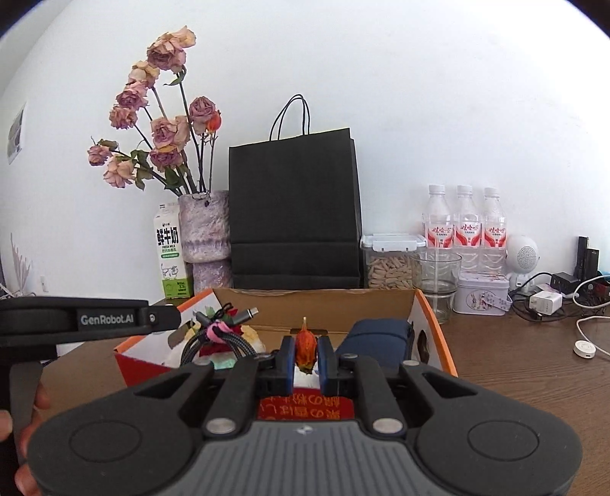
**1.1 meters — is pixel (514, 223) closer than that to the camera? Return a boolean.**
true

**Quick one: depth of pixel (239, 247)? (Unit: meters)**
0.556 meters

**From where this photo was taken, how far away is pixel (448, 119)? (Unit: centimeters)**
47.8 centimeters

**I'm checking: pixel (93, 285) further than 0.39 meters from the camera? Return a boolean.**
true

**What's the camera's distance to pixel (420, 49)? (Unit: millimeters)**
442 millimeters

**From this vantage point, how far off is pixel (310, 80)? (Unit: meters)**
0.528 meters

